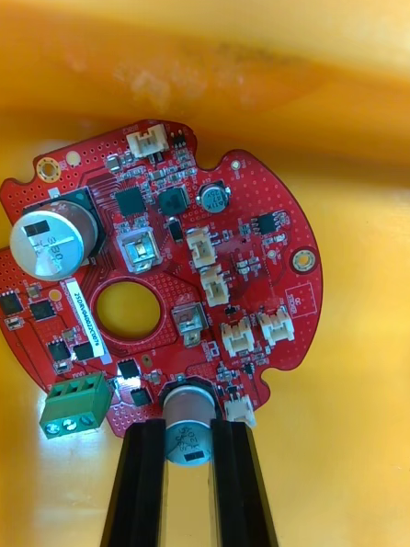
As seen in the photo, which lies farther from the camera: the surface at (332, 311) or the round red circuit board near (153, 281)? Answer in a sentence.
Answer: Between the surface at (332, 311) and the round red circuit board near (153, 281), the one lying at greater depth is the surface at (332, 311).
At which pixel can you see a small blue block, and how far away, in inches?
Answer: No small blue block in view, so I can't say.
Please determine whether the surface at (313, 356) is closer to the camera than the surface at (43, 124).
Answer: no
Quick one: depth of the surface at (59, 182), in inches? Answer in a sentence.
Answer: The distance from the camera to the surface at (59, 182) is 3.4in.
